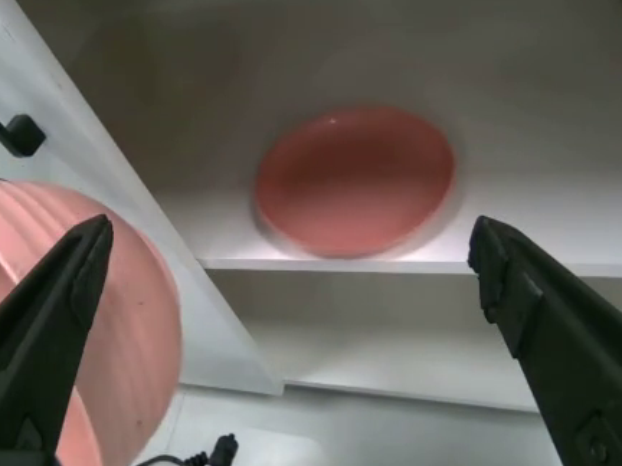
Comparing the plate with the bowl, the object at greater depth is the plate.
The physical width of the plate comes out to 17.0 cm.
